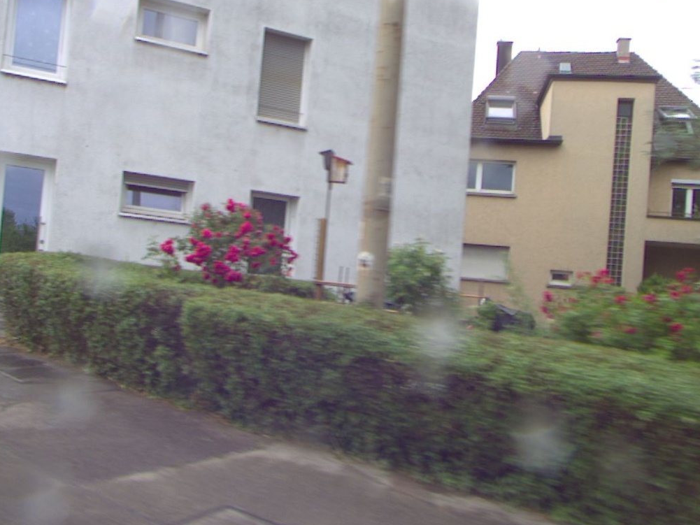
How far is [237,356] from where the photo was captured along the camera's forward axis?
5624 mm

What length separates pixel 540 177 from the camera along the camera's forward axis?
82.4ft

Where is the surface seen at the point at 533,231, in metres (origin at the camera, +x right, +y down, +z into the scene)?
(6.51, -1.04, 25.03)

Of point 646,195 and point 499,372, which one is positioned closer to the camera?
point 499,372

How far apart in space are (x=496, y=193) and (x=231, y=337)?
2105 centimetres

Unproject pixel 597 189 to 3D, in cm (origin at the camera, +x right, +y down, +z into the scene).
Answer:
(865, -247, 2481)

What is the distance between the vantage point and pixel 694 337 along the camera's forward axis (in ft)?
18.7

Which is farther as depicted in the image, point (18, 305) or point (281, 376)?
point (18, 305)

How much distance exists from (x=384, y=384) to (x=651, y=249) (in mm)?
23920

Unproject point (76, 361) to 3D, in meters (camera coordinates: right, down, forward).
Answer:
(-2.99, 1.04, 7.39)

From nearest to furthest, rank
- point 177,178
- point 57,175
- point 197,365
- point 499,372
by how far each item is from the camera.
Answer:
point 499,372
point 197,365
point 57,175
point 177,178

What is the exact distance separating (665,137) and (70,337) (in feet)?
20.3

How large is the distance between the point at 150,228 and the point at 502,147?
677 inches

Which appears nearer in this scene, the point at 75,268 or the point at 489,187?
the point at 75,268

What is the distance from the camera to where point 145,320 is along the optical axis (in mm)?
6314

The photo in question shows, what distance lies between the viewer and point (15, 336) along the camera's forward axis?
8283 mm

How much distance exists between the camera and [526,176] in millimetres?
25195

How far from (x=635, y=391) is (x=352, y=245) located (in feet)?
28.7

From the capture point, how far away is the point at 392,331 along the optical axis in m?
5.18

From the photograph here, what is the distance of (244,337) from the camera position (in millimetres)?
5545

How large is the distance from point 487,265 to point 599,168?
5047 millimetres

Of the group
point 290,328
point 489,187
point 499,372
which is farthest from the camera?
point 489,187

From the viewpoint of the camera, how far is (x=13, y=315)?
8364 millimetres
